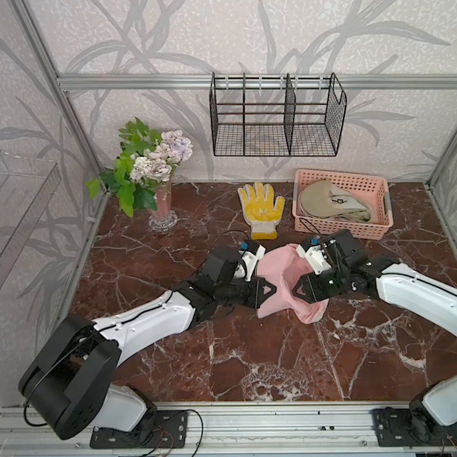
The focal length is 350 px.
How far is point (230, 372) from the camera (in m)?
0.832
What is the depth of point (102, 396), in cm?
45.3
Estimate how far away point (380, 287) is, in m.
0.613
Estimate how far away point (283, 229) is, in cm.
110.4
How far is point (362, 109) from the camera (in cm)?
106.3
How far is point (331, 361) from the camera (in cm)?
84.6
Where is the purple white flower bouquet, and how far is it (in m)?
(148, 159), 0.852 m
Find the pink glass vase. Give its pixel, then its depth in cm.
(163, 220), 108.6 cm
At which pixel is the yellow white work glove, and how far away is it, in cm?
(260, 211), 113.9 cm
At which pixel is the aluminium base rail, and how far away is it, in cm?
(334, 427), 76.1 cm
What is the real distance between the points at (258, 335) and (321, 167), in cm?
63.0
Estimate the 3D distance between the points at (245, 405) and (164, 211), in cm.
57.0
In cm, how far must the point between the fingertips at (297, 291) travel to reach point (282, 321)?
10.3
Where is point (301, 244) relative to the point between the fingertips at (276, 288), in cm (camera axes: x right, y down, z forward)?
5.9, -10.7, -0.9
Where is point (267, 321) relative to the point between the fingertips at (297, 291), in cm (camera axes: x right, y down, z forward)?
-7.4, 8.8, 4.4
